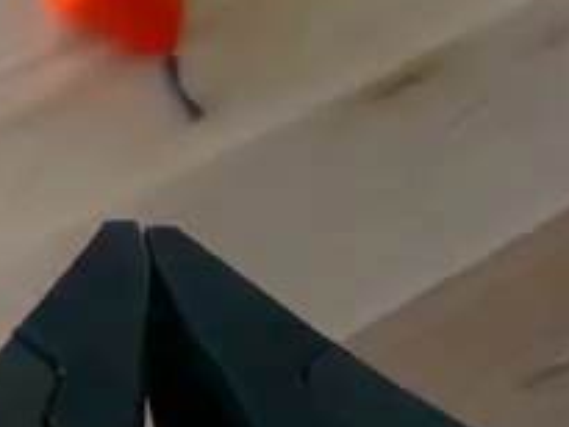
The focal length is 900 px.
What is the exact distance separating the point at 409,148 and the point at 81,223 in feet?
0.239

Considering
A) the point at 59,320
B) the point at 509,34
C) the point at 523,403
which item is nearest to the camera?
the point at 59,320

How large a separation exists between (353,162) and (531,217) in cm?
3.7

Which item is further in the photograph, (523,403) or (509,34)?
(509,34)

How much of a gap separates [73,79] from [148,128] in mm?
20

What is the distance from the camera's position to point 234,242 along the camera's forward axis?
0.602ft

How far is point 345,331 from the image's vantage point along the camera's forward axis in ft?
0.598

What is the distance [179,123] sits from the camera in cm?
19.2

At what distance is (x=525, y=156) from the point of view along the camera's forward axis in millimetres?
211

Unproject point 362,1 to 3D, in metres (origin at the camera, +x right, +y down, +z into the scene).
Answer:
(0.017, -0.050, 0.219)

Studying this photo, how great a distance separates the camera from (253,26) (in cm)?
20.8

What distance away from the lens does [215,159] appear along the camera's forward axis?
0.190 metres

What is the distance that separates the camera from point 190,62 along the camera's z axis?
19.9cm

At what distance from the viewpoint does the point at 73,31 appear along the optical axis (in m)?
0.194

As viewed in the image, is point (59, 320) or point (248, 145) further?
point (248, 145)

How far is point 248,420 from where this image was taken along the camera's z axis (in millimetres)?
65

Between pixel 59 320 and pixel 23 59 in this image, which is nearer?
pixel 59 320

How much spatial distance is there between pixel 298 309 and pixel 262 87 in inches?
1.98

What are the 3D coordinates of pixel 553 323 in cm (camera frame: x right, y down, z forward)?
(5.0, 2.0, 19.5)

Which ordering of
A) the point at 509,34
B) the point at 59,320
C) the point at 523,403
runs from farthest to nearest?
the point at 509,34, the point at 523,403, the point at 59,320

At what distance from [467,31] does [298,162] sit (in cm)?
5.7

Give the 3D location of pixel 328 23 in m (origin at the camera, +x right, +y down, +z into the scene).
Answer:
(0.010, -0.044, 0.213)

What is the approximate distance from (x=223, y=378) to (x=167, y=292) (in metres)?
0.017
